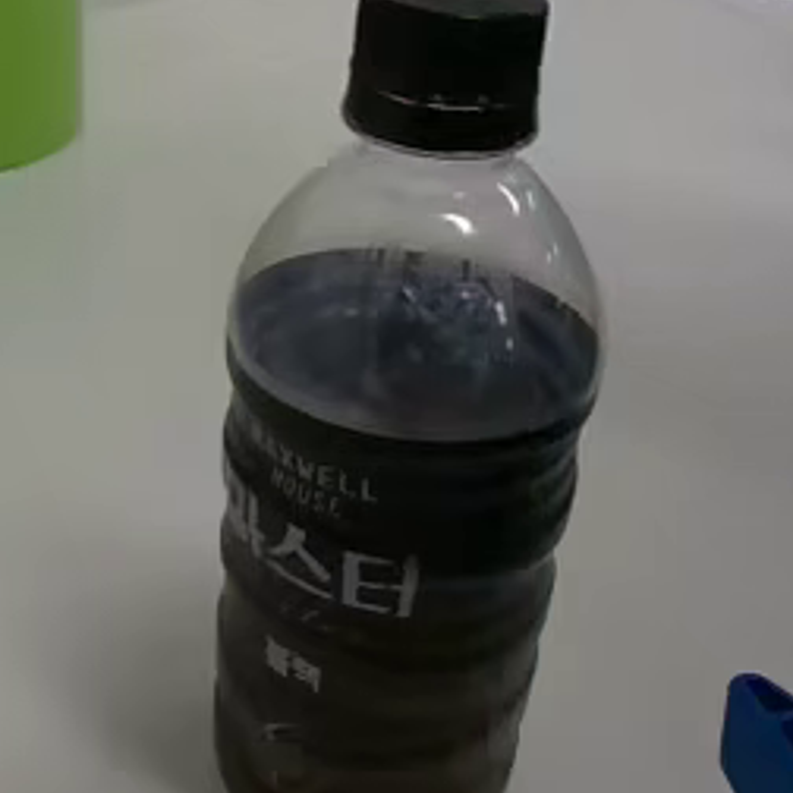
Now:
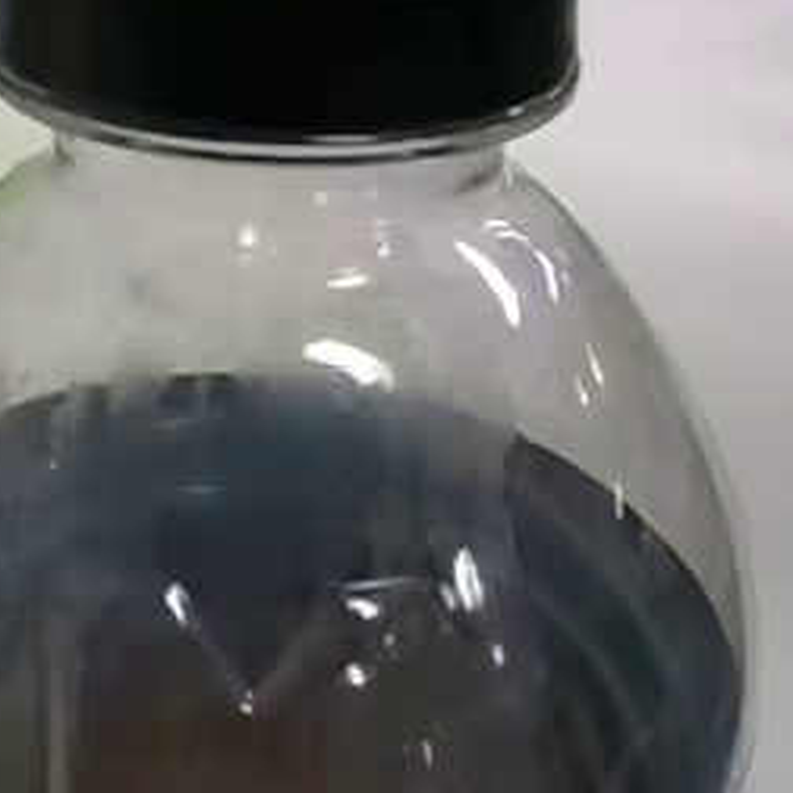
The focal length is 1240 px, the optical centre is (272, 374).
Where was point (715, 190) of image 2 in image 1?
[692, 180]
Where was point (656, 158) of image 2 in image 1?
[648, 154]
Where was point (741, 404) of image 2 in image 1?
[695, 333]
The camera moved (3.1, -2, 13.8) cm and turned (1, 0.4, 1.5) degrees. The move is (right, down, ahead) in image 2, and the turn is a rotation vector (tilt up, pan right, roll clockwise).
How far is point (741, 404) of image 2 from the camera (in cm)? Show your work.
Match in image 1: (695, 333)
Lens distortion: small
Without the rotation = (695, 333) rotated by (-1, -0.4, -1.5) degrees = (684, 344)
Disparity in y = 344 - 404 = -60 px
Pixels from centre = 344 - 374 = -30 px
Depth = (focal length · move down - pixels from centre · move ahead) / disparity = (1240 · (-2) - (-30) · 13.8) / (-60) = (-2480 - (-414)) / (-60) = -2066 / (-60) = 34.4 cm
